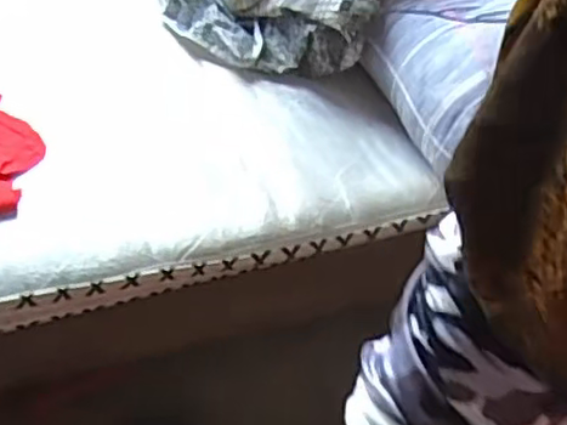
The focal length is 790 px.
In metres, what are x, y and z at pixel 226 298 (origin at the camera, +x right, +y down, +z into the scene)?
(-0.072, 0.106, 1.004)

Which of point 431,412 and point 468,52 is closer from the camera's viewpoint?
point 431,412

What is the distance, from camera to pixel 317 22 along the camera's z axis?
1.058 metres

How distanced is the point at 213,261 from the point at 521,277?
1.933 ft

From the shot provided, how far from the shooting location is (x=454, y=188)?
27.1 cm

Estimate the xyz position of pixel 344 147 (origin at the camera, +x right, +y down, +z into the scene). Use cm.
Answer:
(7.7, -8.3, 99.7)

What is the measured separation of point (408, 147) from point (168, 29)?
433 millimetres

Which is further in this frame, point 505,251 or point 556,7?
point 505,251

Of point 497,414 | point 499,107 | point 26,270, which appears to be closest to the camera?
point 499,107

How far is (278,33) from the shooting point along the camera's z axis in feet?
3.765

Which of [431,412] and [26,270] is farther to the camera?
[26,270]

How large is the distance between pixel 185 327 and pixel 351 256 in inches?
8.95

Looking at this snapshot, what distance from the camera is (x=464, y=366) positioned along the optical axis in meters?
0.345

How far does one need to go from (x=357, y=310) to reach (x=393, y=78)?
308mm

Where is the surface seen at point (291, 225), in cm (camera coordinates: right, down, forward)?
(0.9, 1.3, 86.8)

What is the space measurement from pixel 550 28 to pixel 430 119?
0.728 metres

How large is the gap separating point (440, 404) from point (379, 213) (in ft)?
1.877

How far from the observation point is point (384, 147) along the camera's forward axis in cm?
100.8

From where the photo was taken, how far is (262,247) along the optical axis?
2.801 ft

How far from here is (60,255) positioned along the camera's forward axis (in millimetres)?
790

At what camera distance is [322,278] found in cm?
101.8

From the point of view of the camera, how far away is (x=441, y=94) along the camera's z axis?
3.099 feet

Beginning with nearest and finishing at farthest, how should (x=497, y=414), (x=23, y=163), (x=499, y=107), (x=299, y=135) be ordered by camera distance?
(x=499, y=107), (x=497, y=414), (x=23, y=163), (x=299, y=135)
